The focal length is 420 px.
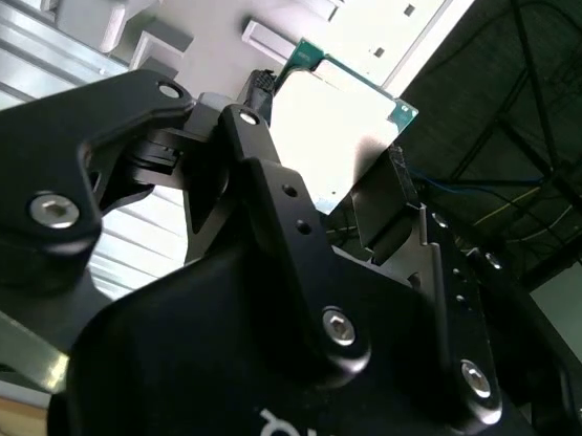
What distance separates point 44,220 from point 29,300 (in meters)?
0.01

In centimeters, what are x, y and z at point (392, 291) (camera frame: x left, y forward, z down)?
(-2.3, 9.6, 1.7)

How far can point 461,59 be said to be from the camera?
1.15 metres

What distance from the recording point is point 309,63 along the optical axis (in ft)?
0.44

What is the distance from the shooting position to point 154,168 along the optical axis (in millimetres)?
107

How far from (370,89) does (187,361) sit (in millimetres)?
106

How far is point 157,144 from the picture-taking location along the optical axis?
0.340ft

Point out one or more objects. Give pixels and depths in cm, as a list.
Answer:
- cpu [341,126]: 14.3 cm

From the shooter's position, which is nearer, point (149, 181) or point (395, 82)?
point (149, 181)

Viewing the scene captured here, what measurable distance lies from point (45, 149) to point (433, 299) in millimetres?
83

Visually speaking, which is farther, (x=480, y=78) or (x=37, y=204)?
(x=480, y=78)

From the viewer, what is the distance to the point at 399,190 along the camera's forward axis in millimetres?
140

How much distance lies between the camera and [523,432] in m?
0.08

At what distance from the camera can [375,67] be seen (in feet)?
1.18

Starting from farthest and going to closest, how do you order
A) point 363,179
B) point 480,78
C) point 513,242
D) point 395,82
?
point 513,242 → point 480,78 → point 395,82 → point 363,179

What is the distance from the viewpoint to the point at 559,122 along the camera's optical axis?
1.26 metres

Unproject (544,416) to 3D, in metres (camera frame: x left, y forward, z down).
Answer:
(-0.057, 0.094, 0.045)

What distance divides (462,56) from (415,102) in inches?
6.88
